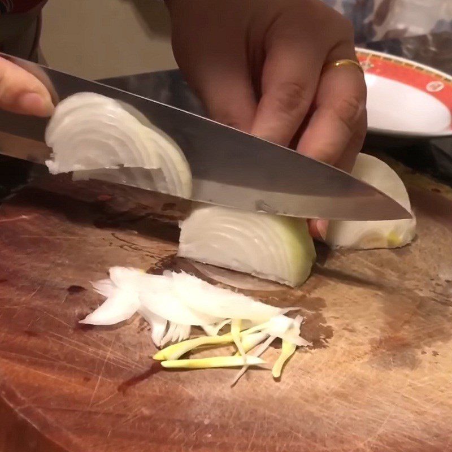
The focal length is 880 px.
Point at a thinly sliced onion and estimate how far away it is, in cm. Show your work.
Location: (114, 146)
Endpoints: (51, 120), (191, 176)
Apparent size = √((191 − 51)² + (176 − 120)²) = 151 px
Actual size ≈ 7.3 cm
Distance from the camera = focal length × actual size ÷ apparent size = 880 × 7.3 ÷ 151 = 42.5 cm
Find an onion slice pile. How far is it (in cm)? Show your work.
Location: (191, 311)
Endpoints: (95, 288), (308, 344)
Apparent size = √((308 − 95)² + (344 − 288)²) = 220 px
Actual size ≈ 10.2 cm
Distance from the camera = focal length × actual size ÷ apparent size = 880 × 10.2 ÷ 220 = 40.8 cm
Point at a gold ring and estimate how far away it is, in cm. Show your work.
Location: (343, 64)
Endpoints: (325, 64), (360, 65)
Apparent size = √((360 − 325)² + (65 − 64)²) = 35 px
Actual size ≈ 1.8 cm
Distance from the camera = focal length × actual size ÷ apparent size = 880 × 1.8 ÷ 35 = 45.3 cm
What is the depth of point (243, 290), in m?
0.43
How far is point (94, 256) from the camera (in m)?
0.44
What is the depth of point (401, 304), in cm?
42.5
